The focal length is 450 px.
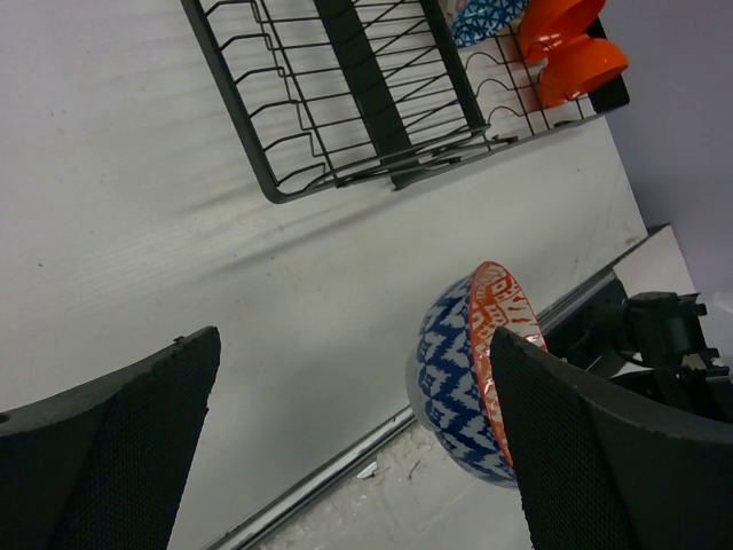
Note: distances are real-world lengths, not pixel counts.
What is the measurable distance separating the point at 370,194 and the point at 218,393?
24.0 centimetres

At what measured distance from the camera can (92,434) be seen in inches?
3.07

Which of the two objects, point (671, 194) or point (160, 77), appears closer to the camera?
point (160, 77)

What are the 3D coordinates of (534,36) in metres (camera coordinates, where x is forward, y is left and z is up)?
(0.564, -0.204, 0.309)

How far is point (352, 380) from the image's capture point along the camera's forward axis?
422mm

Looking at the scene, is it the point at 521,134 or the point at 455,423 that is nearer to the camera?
the point at 455,423

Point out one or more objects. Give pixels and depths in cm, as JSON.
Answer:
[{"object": "bowl", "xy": [464, 378], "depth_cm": 18.4}]

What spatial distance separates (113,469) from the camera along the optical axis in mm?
85

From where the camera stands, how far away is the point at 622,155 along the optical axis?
0.756 metres

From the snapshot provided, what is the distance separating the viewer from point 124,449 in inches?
3.47

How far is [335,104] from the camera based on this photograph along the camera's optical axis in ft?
1.482

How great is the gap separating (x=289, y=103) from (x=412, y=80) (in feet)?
0.535

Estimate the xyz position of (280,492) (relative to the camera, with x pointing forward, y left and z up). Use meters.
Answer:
(0.373, 0.079, -0.179)

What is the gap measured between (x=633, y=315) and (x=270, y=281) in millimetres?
400

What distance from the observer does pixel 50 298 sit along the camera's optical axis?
1.019 ft

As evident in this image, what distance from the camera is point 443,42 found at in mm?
379

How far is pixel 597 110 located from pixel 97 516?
748 millimetres
